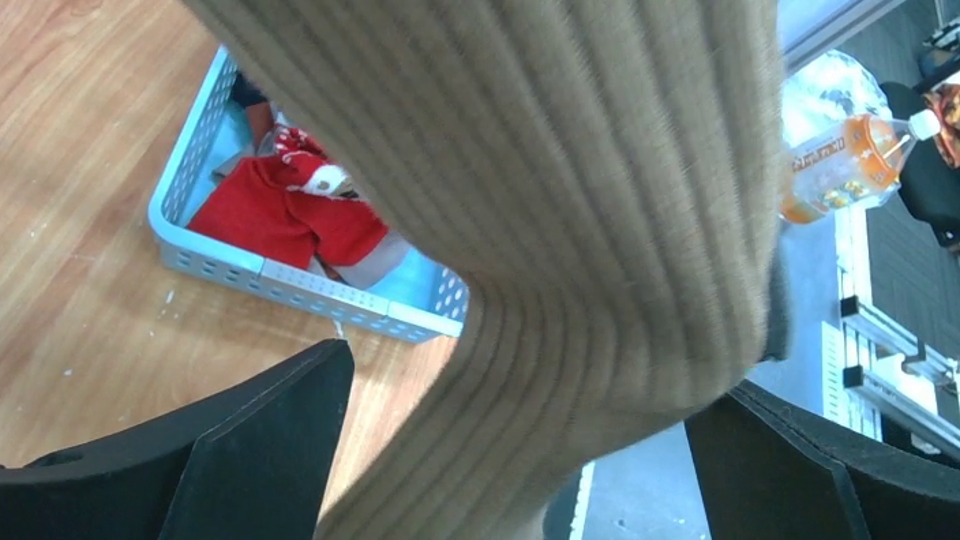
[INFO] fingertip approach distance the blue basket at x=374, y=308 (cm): 14.3
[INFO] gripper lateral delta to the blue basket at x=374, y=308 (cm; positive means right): -9.0
